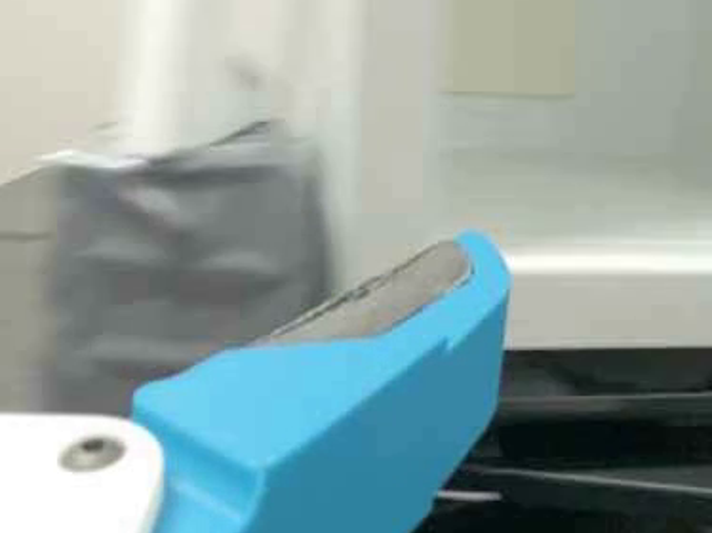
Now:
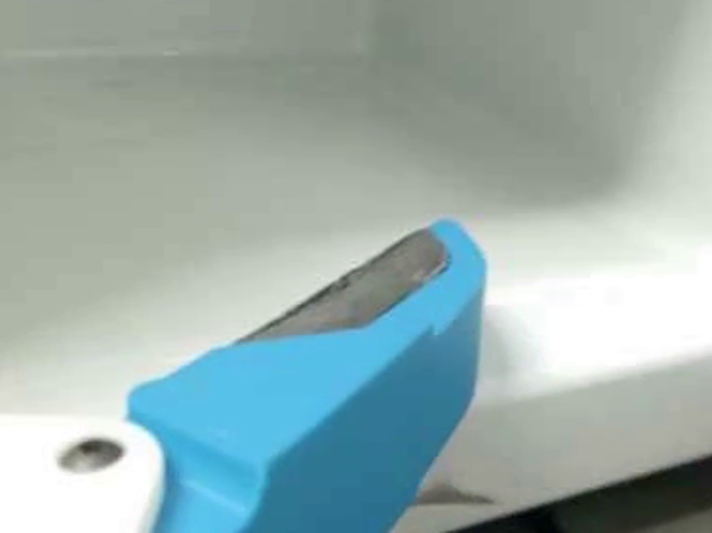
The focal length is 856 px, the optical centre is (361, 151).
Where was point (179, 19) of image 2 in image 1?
[550, 130]
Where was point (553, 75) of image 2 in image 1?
out of view
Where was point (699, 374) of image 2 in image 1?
out of view
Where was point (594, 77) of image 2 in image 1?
out of view
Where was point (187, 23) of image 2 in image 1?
[554, 133]
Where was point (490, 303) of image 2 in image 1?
out of view
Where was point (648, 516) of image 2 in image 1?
out of view
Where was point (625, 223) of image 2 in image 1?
out of view
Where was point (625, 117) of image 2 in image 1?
out of view
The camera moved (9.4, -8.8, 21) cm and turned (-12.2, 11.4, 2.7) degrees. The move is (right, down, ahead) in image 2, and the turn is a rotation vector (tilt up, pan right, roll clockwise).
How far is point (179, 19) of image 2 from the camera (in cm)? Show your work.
Match in image 1: (550, 130)
Lens distortion: small
Without the rotation = (550, 130) rotated by (12.2, -11.4, -2.7) degrees = (373, -59)
Shift in x = 373 − 179 = 194 px
Pixels from centre = 373 − 361 = 12 px
Depth = (focal length × move right − pixels from centre × move ahead) ÷ shift = (856 × 9.4 − 12 × 21) ÷ 194 = (8046.4 − 252) ÷ 194 = 7794.4 ÷ 194 = 40.2 cm
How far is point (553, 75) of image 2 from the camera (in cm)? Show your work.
Match in image 1: out of view, so can't triangulate
Depth ≈ 30.4 cm
